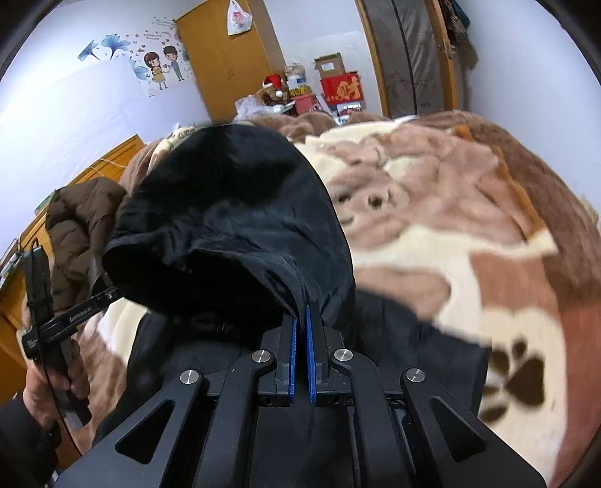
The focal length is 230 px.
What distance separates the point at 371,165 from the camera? The point at 371,165 sits about 506 mm away.
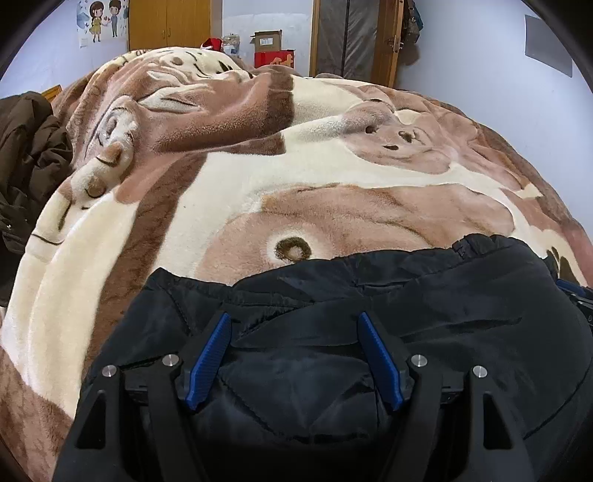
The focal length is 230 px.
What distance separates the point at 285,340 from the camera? The point at 285,340 sits about 118 mm away.
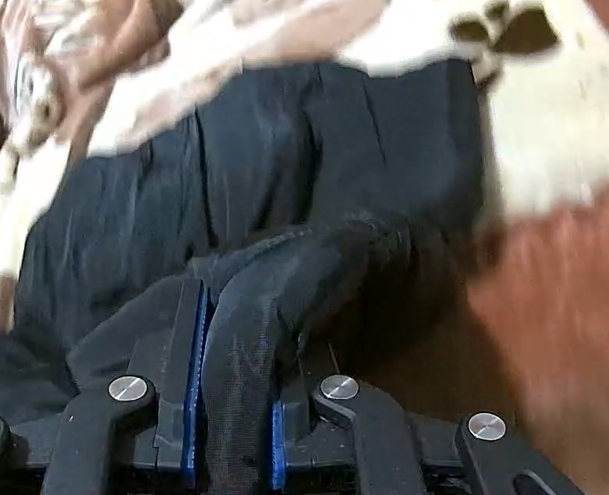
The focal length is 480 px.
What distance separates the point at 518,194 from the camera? The point at 518,194 sits about 327 mm away.
